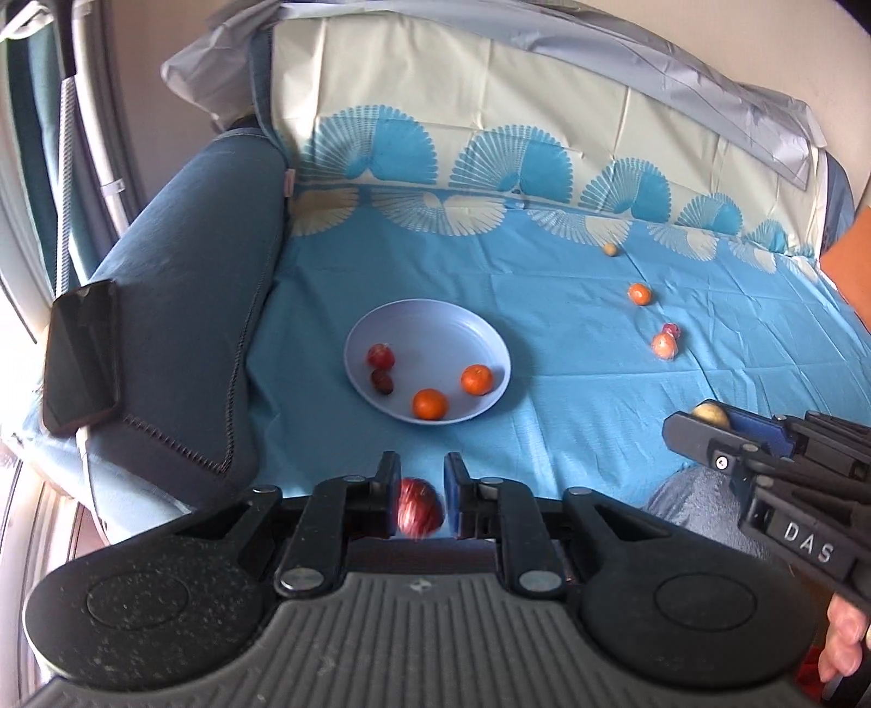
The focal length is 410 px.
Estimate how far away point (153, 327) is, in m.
0.302
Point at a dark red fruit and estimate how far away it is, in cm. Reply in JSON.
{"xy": [382, 382], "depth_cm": 45.6}
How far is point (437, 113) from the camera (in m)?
0.662
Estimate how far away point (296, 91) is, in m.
0.600
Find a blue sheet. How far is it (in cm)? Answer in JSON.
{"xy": [766, 342], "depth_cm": 60.6}
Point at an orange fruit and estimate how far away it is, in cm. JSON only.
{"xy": [428, 404], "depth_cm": 42.5}
